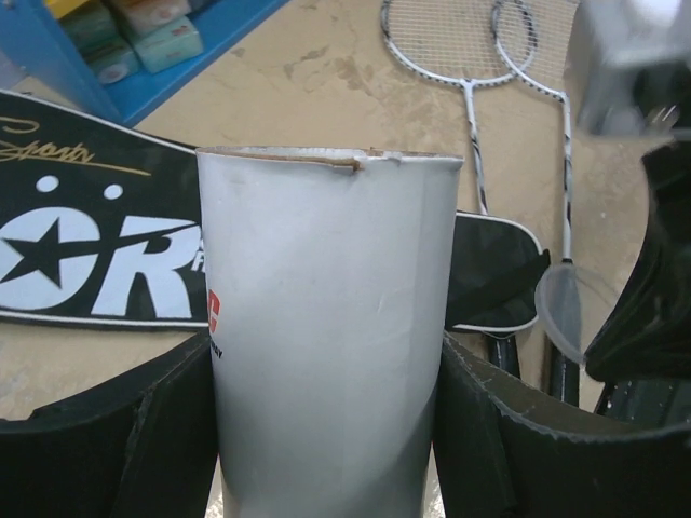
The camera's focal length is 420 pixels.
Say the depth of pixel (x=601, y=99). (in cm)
10.5
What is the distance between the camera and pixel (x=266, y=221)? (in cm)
7.9
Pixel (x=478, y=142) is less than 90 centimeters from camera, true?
Yep.
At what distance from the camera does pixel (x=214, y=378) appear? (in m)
0.108
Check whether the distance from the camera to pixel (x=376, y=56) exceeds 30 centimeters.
Yep.
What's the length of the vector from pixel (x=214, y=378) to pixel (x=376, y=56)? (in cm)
50.3
